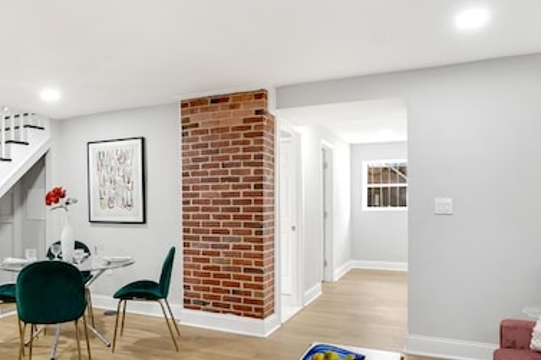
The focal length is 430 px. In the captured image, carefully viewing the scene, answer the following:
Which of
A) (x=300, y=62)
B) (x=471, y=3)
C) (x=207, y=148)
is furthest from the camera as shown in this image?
(x=207, y=148)

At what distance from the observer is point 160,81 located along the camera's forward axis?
3.85 metres

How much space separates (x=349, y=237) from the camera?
8383 mm

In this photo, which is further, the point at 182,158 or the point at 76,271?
the point at 182,158

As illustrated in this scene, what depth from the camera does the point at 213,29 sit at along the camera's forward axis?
2.76 m

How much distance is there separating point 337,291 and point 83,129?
405 cm

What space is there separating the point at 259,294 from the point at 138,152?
2093 mm

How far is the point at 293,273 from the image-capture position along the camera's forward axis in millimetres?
5227

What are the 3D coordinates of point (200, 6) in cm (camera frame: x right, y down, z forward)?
(-40, -96, 243)

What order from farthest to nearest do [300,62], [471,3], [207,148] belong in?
[207,148] → [300,62] → [471,3]

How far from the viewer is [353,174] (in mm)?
8560

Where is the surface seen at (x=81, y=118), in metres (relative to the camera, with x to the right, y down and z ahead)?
(-2.39, -0.78, 5.21)

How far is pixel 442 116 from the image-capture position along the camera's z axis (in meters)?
3.79

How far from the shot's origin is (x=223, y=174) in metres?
4.24

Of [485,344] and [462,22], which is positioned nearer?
[462,22]

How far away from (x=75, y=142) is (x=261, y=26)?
347 centimetres

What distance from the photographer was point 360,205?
853cm

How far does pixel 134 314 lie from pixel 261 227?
1873mm

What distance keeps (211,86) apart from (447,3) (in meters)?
2.14

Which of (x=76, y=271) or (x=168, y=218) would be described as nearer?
(x=76, y=271)

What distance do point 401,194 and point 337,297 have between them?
3119mm

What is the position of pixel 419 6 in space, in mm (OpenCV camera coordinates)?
(806, -961, 2623)

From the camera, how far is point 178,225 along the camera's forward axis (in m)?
4.59
